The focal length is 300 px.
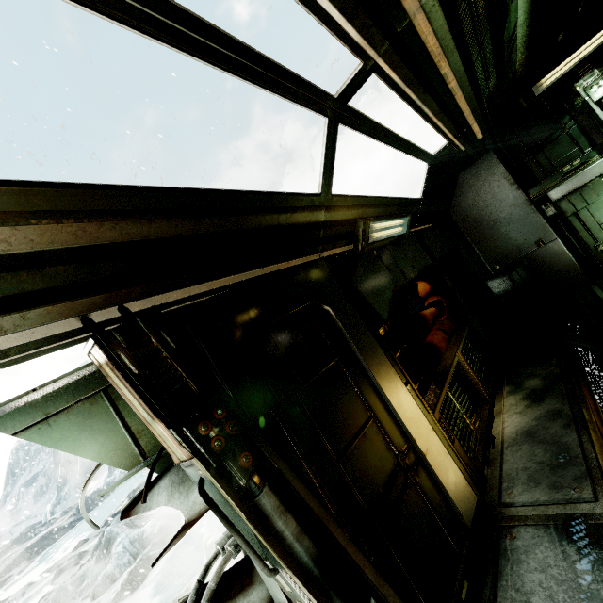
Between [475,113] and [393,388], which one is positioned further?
[475,113]

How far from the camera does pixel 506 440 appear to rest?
3367 mm

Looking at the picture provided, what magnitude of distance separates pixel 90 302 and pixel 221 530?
8.05 meters

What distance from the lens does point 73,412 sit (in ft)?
5.64

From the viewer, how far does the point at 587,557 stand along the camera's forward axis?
77.1 inches

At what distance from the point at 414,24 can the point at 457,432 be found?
12.4ft

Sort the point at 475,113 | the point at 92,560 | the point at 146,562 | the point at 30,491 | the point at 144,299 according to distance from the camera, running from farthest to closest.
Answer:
the point at 30,491 > the point at 92,560 > the point at 146,562 > the point at 475,113 > the point at 144,299

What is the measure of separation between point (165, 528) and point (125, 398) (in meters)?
11.8

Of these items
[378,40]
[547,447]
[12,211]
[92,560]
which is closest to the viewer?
[12,211]

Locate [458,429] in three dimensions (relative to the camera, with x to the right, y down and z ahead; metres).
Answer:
(1.79, 1.46, 3.44)

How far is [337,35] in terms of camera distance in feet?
5.96

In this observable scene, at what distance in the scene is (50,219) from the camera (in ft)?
3.67

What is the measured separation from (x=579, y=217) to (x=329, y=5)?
832 centimetres

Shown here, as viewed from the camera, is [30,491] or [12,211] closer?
[12,211]

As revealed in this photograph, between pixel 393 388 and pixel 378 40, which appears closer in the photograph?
pixel 378 40

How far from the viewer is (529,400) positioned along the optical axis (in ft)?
12.4

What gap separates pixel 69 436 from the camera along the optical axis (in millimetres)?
1676

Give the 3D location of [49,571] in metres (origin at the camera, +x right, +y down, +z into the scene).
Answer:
(-12.47, 13.36, 14.92)

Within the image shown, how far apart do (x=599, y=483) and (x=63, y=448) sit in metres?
3.73

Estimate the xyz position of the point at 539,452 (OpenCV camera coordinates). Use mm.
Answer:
(2327, 1479, 2949)

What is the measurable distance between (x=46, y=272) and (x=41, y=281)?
4cm

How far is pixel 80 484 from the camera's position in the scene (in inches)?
1634

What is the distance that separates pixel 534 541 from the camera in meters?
2.23
